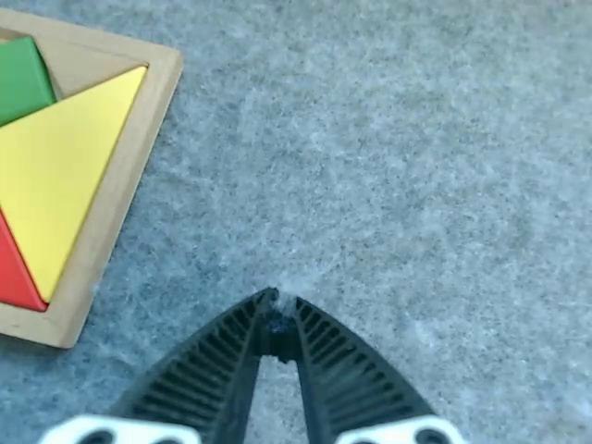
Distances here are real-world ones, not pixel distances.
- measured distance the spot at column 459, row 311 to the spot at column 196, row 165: 116 millimetres
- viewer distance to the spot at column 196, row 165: 167 millimetres
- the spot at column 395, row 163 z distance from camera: 174 millimetres
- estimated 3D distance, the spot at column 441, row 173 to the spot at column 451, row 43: 66 millimetres
